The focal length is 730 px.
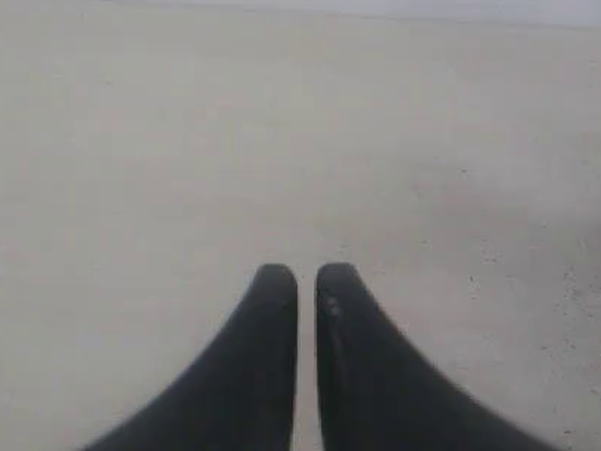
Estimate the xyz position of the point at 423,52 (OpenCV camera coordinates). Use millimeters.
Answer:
(104, -146, 610)

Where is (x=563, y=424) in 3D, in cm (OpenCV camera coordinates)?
(11.1, 8.4, 32.3)

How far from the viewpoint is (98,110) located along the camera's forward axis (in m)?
0.515

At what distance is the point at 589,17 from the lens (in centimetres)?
64.9

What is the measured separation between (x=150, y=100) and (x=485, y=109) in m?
0.247

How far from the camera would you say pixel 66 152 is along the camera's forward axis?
47.2 cm

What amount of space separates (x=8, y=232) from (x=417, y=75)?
329 millimetres

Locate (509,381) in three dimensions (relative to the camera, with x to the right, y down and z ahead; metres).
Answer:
(0.094, 0.070, 0.339)

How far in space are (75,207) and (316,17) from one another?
330mm

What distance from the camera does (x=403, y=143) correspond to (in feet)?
1.621

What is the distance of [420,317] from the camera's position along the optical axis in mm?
369

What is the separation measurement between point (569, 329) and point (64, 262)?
25.8 centimetres

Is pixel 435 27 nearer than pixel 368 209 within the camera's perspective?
No

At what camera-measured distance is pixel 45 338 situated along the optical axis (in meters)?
0.351

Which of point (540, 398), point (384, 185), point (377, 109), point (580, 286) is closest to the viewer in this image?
point (540, 398)

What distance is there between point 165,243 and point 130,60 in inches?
9.20

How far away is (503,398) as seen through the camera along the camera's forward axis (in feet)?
1.092

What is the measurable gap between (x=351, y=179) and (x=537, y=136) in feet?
0.483

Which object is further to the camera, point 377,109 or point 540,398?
point 377,109

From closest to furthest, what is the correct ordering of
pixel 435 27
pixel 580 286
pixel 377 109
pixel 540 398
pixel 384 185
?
1. pixel 540 398
2. pixel 580 286
3. pixel 384 185
4. pixel 377 109
5. pixel 435 27

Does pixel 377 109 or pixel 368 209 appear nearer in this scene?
pixel 368 209

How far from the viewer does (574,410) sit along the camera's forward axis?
32.9cm

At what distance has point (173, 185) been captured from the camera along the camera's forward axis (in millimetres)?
448
